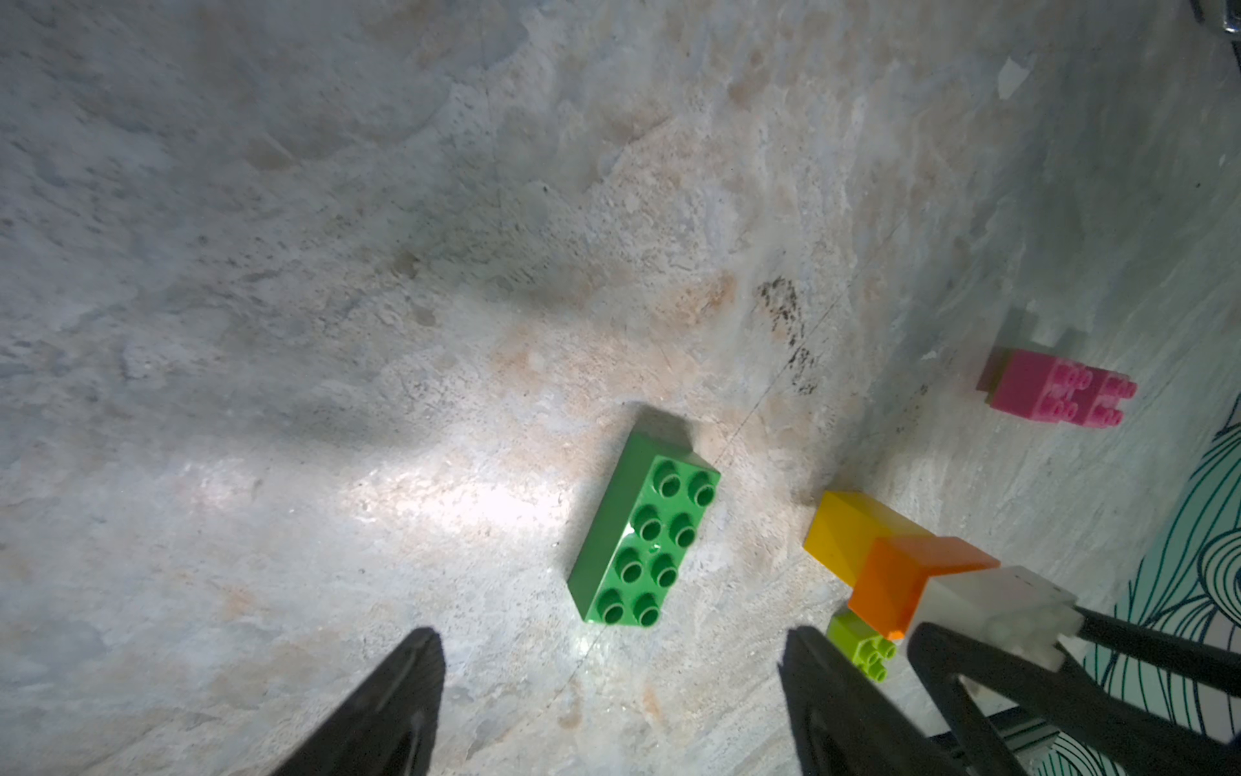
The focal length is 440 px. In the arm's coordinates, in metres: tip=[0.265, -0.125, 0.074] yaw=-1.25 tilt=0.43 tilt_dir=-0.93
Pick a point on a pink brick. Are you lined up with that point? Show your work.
Pink brick: pixel (1040, 378)
Spot straight below the gripper: (536, 489)
Gap right in the picture ≈ 0.255 m
Gap up in the picture ≈ 0.014 m
Picture right, in the arm's axes = (cos(yaw), sin(yaw)) = (cos(-1.25), sin(-1.25)) = (0.315, -0.949)
Picture up, in the arm's axes = (-sin(yaw), cos(yaw)) = (0.949, 0.315)
Move = gap right × picture right + gap up × picture up = 0.255 × (0.315, -0.949) + 0.014 × (0.949, 0.315) = (0.094, -0.238) m
Target = tip + move = (0.265, -0.125) + (0.094, -0.238) = (0.359, -0.363) m
Distance to move = √(0.094² + (-0.238)²) = 0.256 m
Lined up (within 0.02 m)? 0.256 ≥ 0.02, so no
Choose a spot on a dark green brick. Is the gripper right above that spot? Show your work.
Dark green brick: pixel (661, 489)
Spot straight below the gripper: (536, 489)
Gap right in the picture ≈ 0.037 m
Gap up in the picture ≈ 0.004 m
Picture right, in the arm's axes = (cos(yaw), sin(yaw)) = (cos(-1.25), sin(-1.25)) = (0.315, -0.949)
Picture up, in the arm's axes = (-sin(yaw), cos(yaw)) = (0.949, 0.315)
Move = gap right × picture right + gap up × picture up = 0.037 × (0.315, -0.949) + 0.004 × (0.949, 0.315) = (0.015, -0.034) m
Target = tip + move = (0.265, -0.125) + (0.015, -0.034) = (0.280, -0.159) m
Distance to move = √(0.015² + (-0.034)²) = 0.037 m
Lined up (within 0.02 m)? 0.037 ≥ 0.02, so no
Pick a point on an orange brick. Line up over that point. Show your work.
Orange brick: pixel (907, 559)
Spot straight below the gripper: (536, 489)
Gap right in the picture ≈ 0.133 m
Gap up in the picture ≈ -0.032 m
Picture right, in the arm's axes = (cos(yaw), sin(yaw)) = (cos(-1.25), sin(-1.25)) = (0.315, -0.949)
Picture up, in the arm's axes = (-sin(yaw), cos(yaw)) = (0.949, 0.315)
Move = gap right × picture right + gap up × picture up = 0.133 × (0.315, -0.949) + (-0.032) × (0.949, 0.315) = (0.012, -0.136) m
Target = tip + move = (0.265, -0.125) + (0.012, -0.136) = (0.277, -0.261) m
Distance to move = √(0.012² + (-0.136)²) = 0.137 m
Lined up before the move (within 0.02 m)? 0.137 ≥ 0.02, so no
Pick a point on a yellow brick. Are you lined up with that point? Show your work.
Yellow brick: pixel (850, 518)
Spot straight below the gripper: (536, 489)
Gap right in the picture ≈ 0.143 m
Gap up in the picture ≈ -0.039 m
Picture right, in the arm's axes = (cos(yaw), sin(yaw)) = (cos(-1.25), sin(-1.25)) = (0.315, -0.949)
Picture up, in the arm's axes = (-sin(yaw), cos(yaw)) = (0.949, 0.315)
Move = gap right × picture right + gap up × picture up = 0.143 × (0.315, -0.949) + (-0.039) × (0.949, 0.315) = (0.008, -0.148) m
Target = tip + move = (0.265, -0.125) + (0.008, -0.148) = (0.273, -0.273) m
Distance to move = √(0.008² + (-0.148)²) = 0.148 m
Lined up (within 0.02 m)? 0.148 ≥ 0.02, so no
